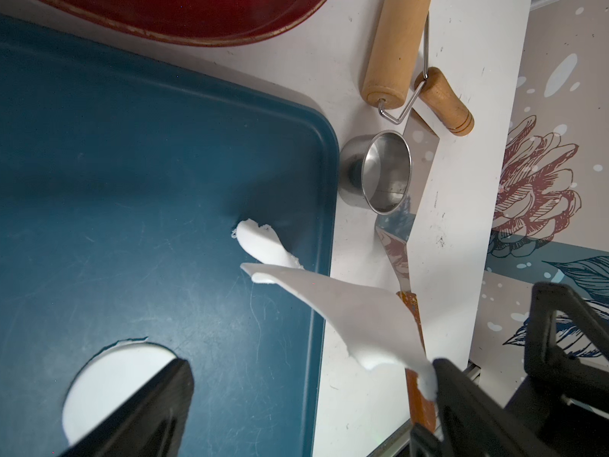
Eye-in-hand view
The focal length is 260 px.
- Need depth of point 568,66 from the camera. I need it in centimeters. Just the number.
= 42.8
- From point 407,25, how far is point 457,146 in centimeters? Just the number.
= 20.6
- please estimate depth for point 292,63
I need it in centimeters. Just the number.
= 19.4
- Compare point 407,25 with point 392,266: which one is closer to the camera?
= point 407,25
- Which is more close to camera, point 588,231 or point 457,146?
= point 457,146
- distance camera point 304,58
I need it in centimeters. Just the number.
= 19.8
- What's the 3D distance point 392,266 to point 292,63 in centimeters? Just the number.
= 23.4
